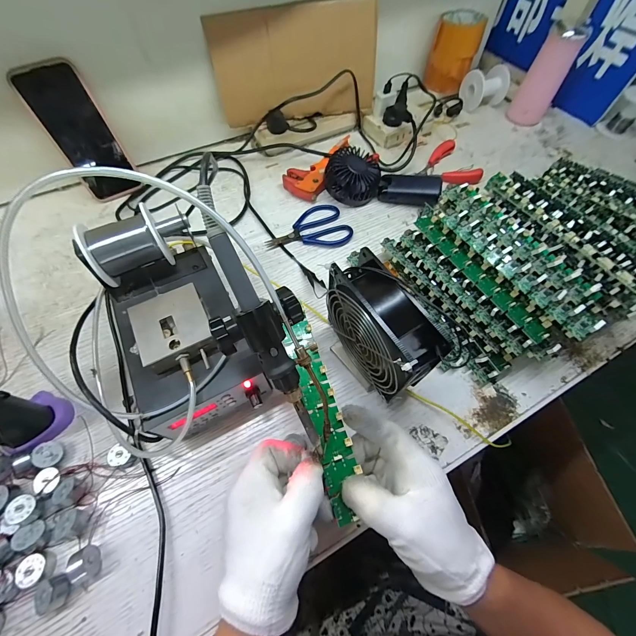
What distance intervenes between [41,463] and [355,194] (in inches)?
19.20

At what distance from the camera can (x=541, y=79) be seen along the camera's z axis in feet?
1.681

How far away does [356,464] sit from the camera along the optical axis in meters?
0.247

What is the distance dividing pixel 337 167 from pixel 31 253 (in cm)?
46.0

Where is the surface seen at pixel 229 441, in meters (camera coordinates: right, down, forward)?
(-0.093, 0.130, 0.310)

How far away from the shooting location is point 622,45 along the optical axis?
1.571 feet

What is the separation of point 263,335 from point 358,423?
11.3 cm

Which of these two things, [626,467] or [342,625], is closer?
[342,625]

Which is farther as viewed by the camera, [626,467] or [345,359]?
[626,467]

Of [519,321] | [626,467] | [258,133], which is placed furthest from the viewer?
[626,467]

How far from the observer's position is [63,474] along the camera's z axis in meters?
0.286

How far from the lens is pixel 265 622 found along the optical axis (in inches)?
7.18

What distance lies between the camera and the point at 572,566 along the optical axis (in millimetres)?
686

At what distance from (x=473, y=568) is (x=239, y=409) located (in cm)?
23.7

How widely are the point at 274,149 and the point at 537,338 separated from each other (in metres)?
0.495

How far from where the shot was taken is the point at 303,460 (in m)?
0.236

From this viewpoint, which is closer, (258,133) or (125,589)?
(125,589)

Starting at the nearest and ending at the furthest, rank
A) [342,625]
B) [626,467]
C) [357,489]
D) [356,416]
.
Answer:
[357,489], [356,416], [342,625], [626,467]

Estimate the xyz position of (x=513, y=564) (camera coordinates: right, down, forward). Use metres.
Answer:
(0.501, 0.631, 0.756)

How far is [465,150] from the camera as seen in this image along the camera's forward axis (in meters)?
0.535

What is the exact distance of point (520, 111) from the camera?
1.826ft

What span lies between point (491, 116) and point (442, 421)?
1.991 ft

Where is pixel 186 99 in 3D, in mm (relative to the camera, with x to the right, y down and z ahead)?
(-215, -356, 482)
